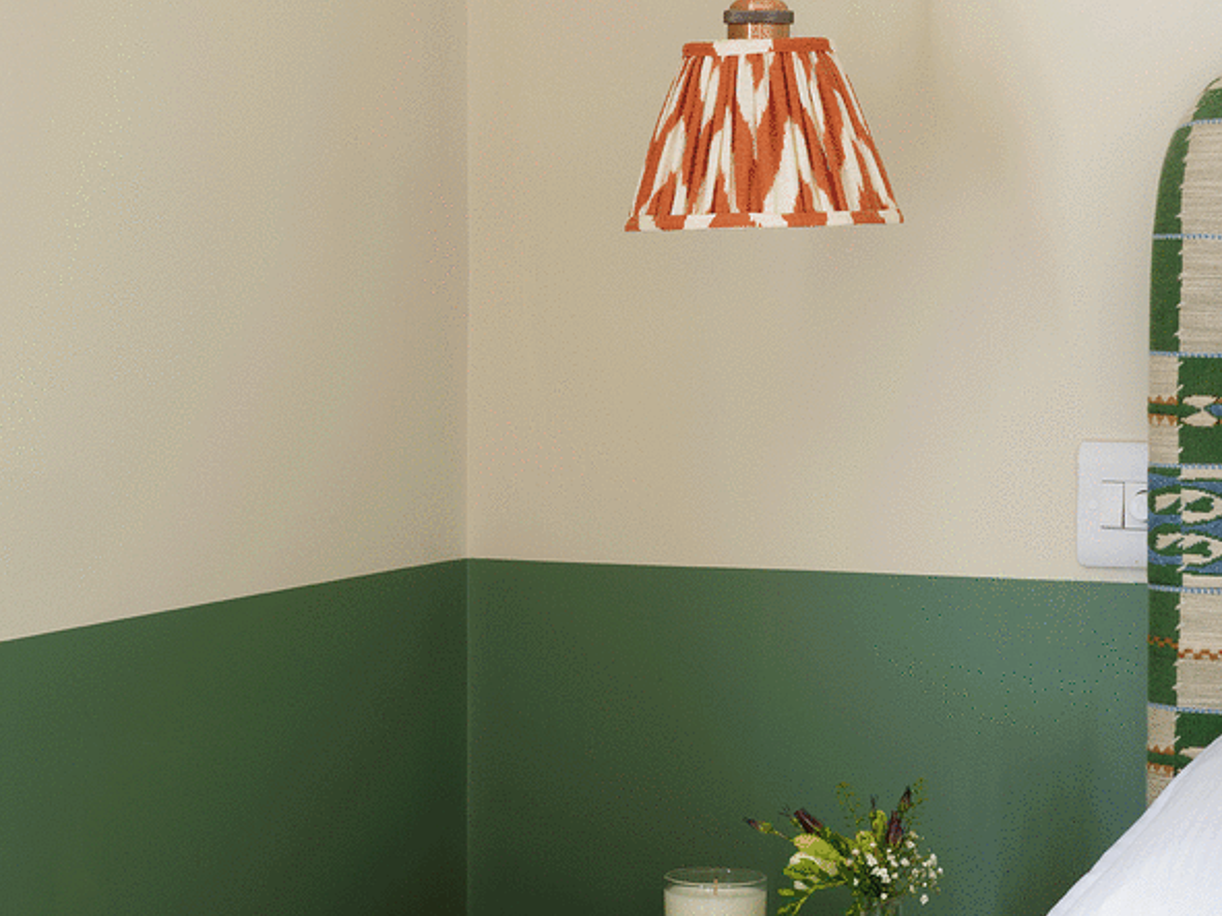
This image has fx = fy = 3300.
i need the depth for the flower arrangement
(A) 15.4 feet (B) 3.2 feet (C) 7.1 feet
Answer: C
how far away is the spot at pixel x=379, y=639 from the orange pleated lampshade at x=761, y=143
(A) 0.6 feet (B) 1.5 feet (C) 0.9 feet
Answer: B
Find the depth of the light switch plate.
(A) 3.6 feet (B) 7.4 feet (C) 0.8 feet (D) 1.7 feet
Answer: B
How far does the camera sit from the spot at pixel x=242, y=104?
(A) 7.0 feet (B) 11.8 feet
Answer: A
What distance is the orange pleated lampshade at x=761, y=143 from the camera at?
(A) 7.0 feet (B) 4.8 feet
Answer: A
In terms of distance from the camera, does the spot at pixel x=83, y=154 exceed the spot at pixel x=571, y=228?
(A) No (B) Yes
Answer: A
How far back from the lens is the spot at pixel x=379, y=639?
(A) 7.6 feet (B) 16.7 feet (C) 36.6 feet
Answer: A
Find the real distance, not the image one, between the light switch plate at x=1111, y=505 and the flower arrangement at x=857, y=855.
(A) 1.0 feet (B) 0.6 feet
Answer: A
